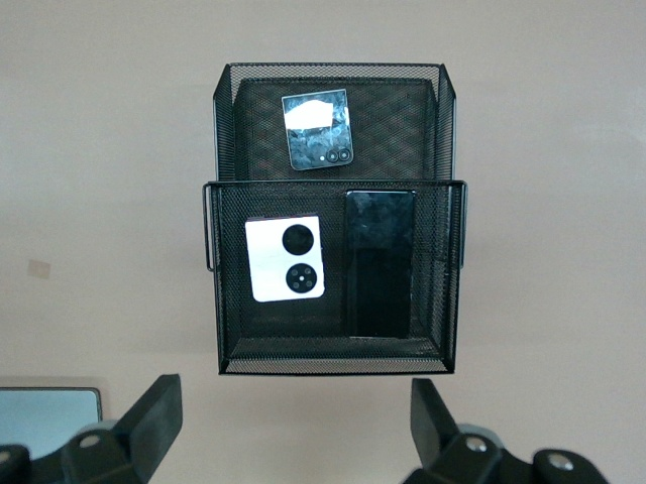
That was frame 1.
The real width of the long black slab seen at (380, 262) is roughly 2.6 in.
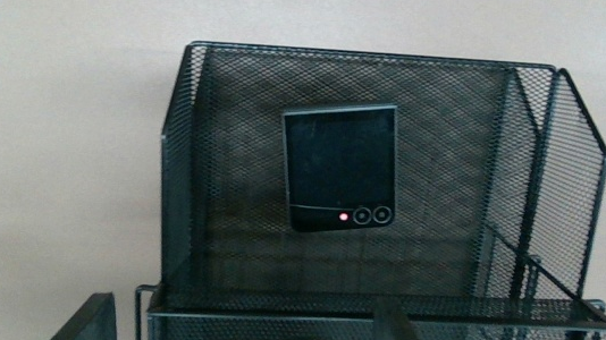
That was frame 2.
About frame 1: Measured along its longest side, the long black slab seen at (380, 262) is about 6.0 in.
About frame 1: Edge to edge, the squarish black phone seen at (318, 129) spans 2.9 in.
